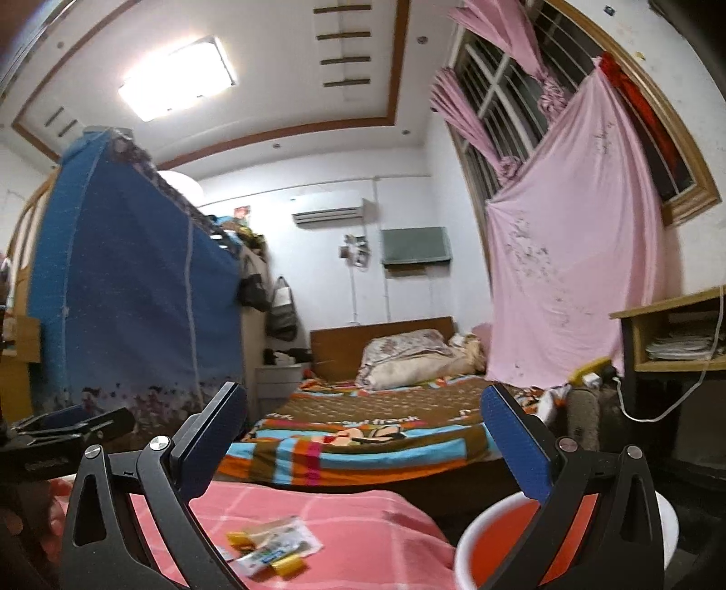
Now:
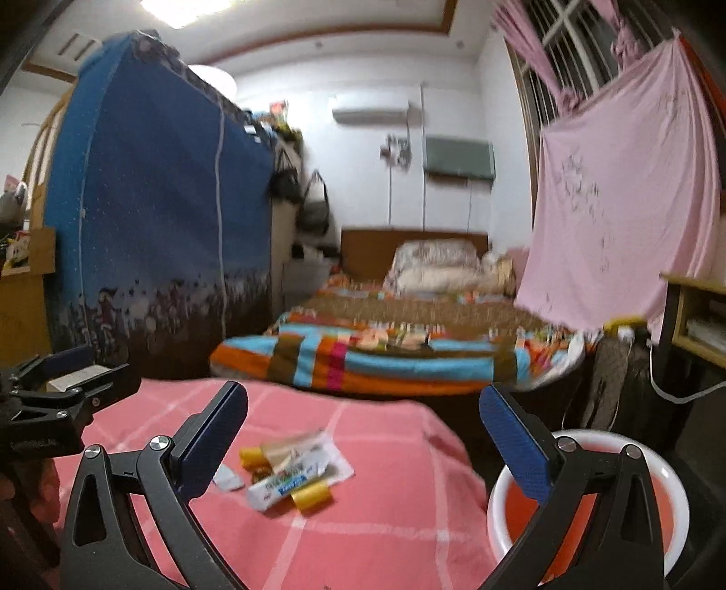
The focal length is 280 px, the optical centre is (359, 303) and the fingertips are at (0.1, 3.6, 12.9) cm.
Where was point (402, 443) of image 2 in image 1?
[365, 522]
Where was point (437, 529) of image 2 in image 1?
[398, 582]
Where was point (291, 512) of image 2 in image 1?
[273, 577]
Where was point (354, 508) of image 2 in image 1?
[324, 572]
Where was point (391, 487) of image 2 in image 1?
[355, 554]
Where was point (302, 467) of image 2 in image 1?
[280, 544]
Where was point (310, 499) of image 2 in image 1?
[288, 567]
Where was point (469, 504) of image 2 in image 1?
[430, 563]
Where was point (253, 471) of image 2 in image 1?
[240, 549]
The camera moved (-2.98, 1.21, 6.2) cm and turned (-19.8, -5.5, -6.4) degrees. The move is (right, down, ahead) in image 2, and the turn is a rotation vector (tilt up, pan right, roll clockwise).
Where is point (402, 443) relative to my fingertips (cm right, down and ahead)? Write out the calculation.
Same point in image 1: (365, 522)
Lens distortion: too large to triangulate
Estimated depth ≈ 23.5 cm
Right of the camera ≈ 4.0 cm
Down from the camera ≈ 13.1 cm
From the fingertips = (right, down, depth) − fingertips = (4.0, 13.1, 23.5) − (0.1, 3.6, 12.9) = (3.9, 9.5, 10.6) cm
Between the fingers? no
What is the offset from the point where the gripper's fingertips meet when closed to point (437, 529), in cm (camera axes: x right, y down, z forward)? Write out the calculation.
Same point in image 1: (398, 582)
Lens distortion: too large to triangulate
Estimated depth ≈ 14.3 cm
Right of the camera ≈ 5.5 cm
Down from the camera ≈ 15.9 cm
From the fingertips = (right, down, depth) − fingertips = (5.5, 15.9, 14.3) − (0.1, 3.6, 12.9) = (5.4, 12.3, 1.4) cm
Between the fingers? no
